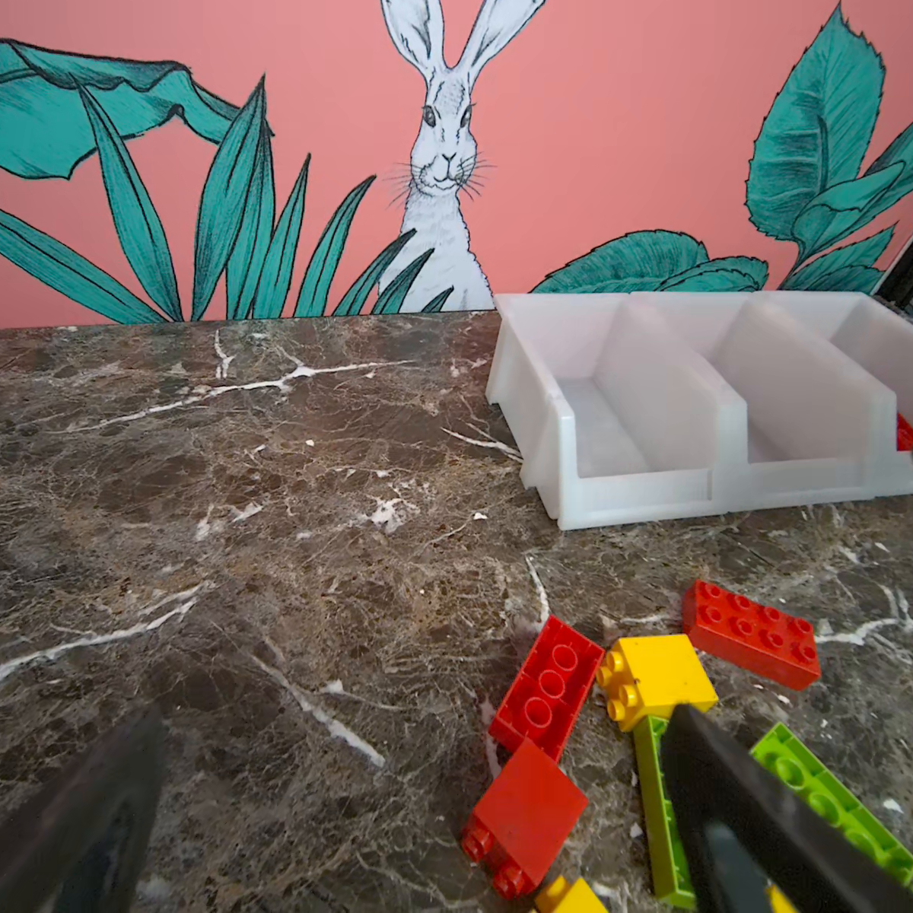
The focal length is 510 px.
How far forward is the yellow brick at pixel (x=653, y=676), measured from the fingertips along where the gripper points (cm)? Answer in a sentence.

The forward offset of the yellow brick at pixel (x=653, y=676) from the gripper's fingertips along the tool axis is 11.3 cm.

Q: lateral offset of the yellow brick at pixel (x=653, y=676) from the end effector's fingertips. Report lengths in cm. Answer in a sentence.

The left-right offset of the yellow brick at pixel (x=653, y=676) with respect to the end effector is 12.0 cm to the right.

lateral delta fingertips to the long red studded plastic brick at pixel (x=744, y=632)
Report lengths in cm. Answer in a sentence.

To line the gripper up with the long red studded plastic brick at pixel (x=744, y=632), it needs to move 18.7 cm to the right.

Is the gripper going to be short of the long red studded plastic brick at pixel (x=744, y=632) even after moving 9 cm in the direction it points? Write 1 for yes and 0 for no.

1

